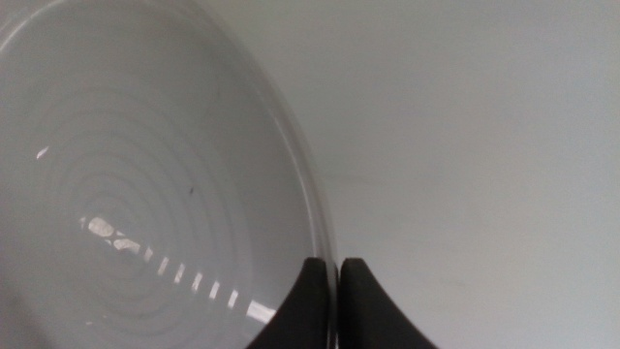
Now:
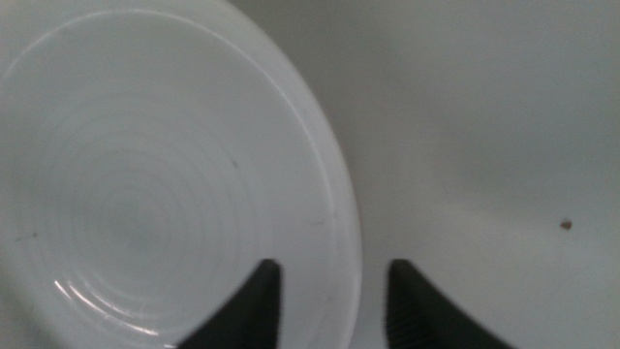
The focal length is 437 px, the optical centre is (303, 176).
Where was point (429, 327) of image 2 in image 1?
on the gripper
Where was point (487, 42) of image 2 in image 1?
out of view
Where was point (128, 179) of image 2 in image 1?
out of view
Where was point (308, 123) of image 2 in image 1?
[0, 64]
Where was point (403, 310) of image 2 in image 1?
on the gripper
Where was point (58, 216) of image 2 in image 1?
out of view
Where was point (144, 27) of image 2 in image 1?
out of view
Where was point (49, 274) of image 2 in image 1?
out of view
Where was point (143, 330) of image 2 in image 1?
out of view
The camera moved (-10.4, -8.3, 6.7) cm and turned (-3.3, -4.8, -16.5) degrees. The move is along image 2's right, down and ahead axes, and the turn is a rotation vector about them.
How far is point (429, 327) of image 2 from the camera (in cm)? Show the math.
In image 1: it moves with the camera, so can't triangulate
Depth ~ 8.2 cm
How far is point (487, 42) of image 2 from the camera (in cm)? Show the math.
In image 1: out of view, so can't triangulate
Depth ~ 13.2 cm
